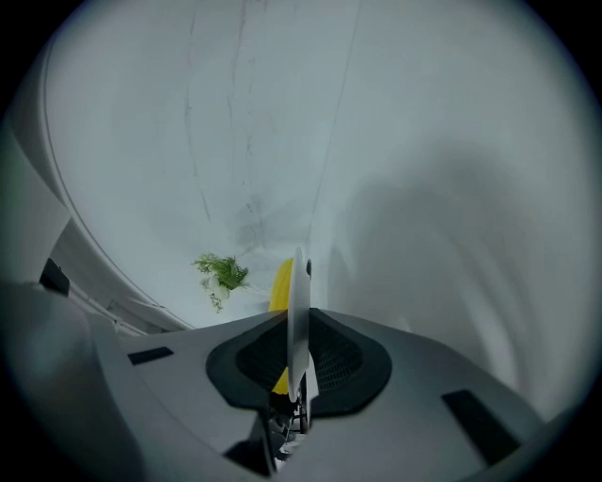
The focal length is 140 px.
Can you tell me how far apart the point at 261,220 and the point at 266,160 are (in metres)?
0.172

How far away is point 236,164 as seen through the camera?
288mm

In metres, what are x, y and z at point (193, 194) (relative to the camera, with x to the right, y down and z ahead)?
(-0.304, -0.126, 0.332)

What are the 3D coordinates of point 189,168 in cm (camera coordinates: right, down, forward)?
(-28.2, -17.9, 28.0)

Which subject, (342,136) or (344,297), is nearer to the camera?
(344,297)

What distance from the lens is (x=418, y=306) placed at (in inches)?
2.51

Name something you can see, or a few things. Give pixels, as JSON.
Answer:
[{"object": "plate", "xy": [297, 281]}]

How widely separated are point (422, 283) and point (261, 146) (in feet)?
1.103

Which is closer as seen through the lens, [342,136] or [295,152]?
[342,136]

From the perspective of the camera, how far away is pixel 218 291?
0.326 m

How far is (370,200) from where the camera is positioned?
0.122 m

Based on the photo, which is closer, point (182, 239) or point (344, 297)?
point (344, 297)

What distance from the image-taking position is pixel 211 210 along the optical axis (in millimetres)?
372

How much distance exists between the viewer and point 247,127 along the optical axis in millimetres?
235

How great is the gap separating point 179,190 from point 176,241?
25.4cm

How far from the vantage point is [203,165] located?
28.1 centimetres

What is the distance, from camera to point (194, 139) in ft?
0.777

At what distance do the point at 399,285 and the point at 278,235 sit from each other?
15.40 inches
